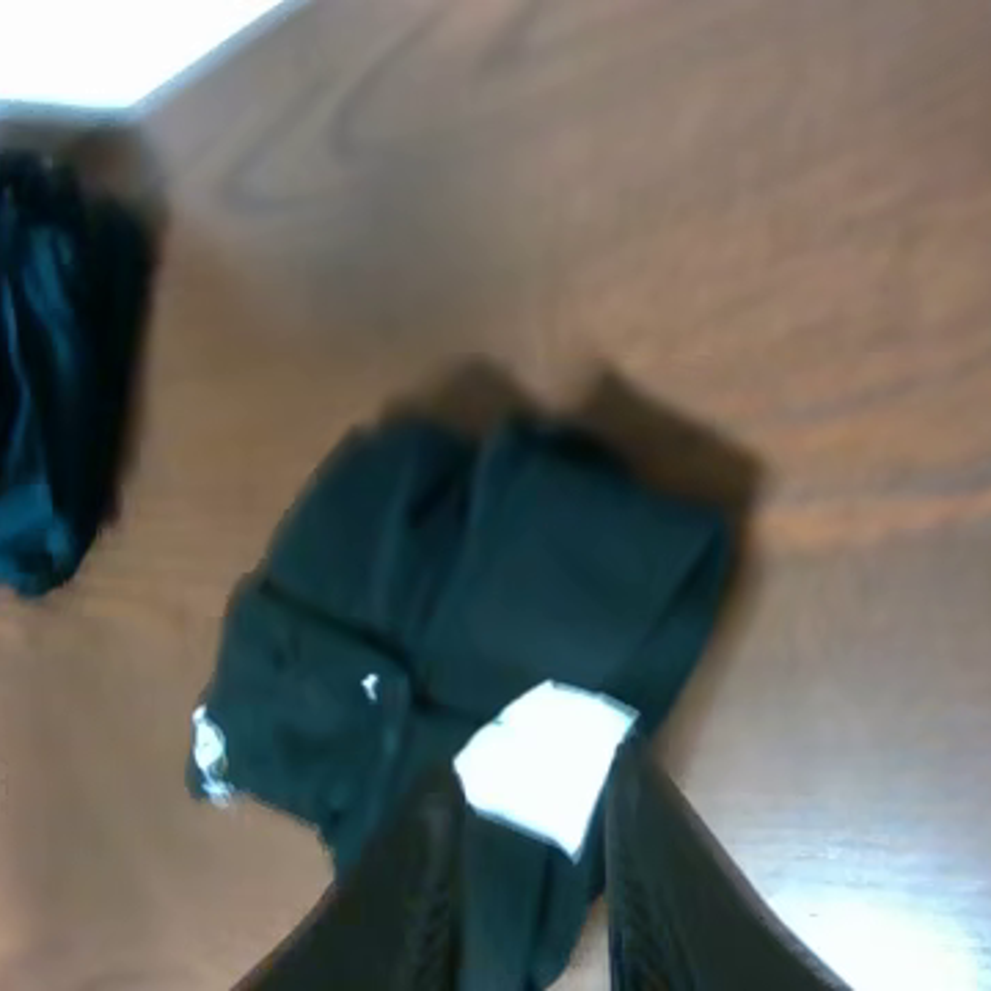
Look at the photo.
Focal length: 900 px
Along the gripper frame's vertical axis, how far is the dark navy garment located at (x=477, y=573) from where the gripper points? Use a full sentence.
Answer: For the arm to point straight at the dark navy garment located at (x=477, y=573), its up/down shift in the gripper frame is 78 millimeters down.
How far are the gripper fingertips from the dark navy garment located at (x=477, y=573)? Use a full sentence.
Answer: From the fingertips, the distance to the dark navy garment located at (x=477, y=573) comes to 205 millimeters.
